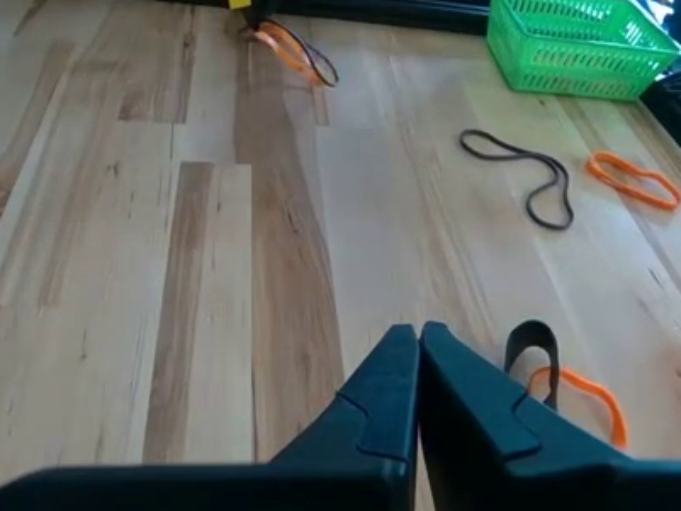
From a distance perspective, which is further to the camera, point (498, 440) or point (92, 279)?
point (92, 279)

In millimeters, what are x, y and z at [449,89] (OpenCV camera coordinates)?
(93, -141, 462)

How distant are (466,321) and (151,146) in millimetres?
224

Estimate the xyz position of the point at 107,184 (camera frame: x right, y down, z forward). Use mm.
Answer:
(-136, -42, 330)

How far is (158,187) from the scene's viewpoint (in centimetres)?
33.4

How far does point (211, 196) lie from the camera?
1.102 ft

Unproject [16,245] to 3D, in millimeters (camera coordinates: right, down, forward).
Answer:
(-166, -5, 291)

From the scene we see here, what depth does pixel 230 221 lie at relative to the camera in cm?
32.4

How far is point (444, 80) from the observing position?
47.2 centimetres

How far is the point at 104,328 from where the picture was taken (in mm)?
266

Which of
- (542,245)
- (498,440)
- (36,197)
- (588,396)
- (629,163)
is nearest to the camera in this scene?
(498,440)

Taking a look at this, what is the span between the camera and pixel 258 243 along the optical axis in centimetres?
31.6

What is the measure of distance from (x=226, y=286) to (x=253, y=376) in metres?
0.055

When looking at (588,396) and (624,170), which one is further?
(624,170)

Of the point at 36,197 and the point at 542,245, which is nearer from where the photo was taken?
the point at 36,197

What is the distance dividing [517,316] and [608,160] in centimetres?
19.7

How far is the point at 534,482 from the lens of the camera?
0.168 ft

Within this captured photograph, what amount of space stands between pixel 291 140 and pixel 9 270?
188 mm

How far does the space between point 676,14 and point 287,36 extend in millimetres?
2672

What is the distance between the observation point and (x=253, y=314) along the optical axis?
0.926 ft

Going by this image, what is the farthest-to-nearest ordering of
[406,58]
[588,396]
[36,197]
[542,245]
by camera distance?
1. [406,58]
2. [542,245]
3. [36,197]
4. [588,396]

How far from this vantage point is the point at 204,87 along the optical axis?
0.413 meters

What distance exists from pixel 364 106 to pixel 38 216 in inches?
9.38
